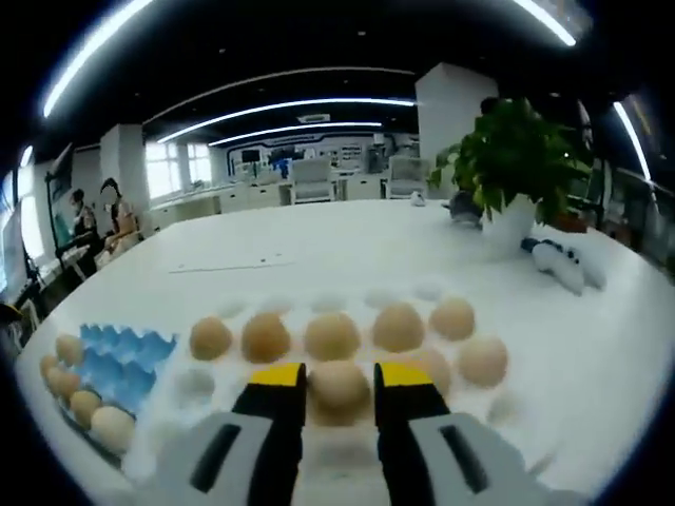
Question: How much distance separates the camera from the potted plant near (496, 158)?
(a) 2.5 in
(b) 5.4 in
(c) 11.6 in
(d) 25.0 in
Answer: c

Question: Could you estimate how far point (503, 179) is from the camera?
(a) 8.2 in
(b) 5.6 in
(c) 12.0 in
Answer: c

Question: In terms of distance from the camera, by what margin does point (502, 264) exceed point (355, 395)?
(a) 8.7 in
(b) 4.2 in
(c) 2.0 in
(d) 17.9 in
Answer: a

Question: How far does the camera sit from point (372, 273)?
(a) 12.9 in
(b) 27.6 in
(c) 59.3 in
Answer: a

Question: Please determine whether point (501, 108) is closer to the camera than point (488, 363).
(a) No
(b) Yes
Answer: a

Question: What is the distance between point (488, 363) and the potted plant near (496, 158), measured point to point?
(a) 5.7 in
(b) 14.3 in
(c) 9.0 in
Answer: b

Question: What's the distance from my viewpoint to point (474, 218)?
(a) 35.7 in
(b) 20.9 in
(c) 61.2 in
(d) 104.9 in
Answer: b

